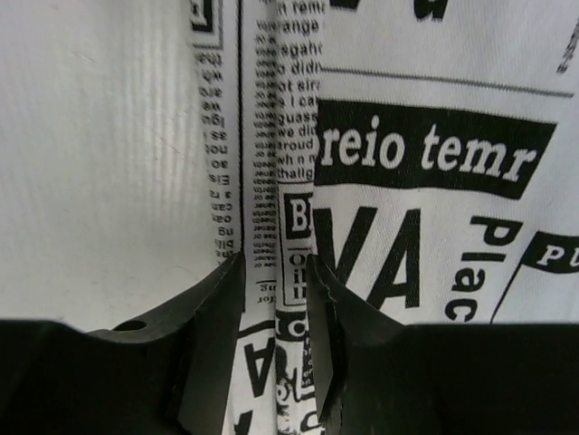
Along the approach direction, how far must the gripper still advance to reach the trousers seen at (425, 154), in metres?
about 0.027 metres
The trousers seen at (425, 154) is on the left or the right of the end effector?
right
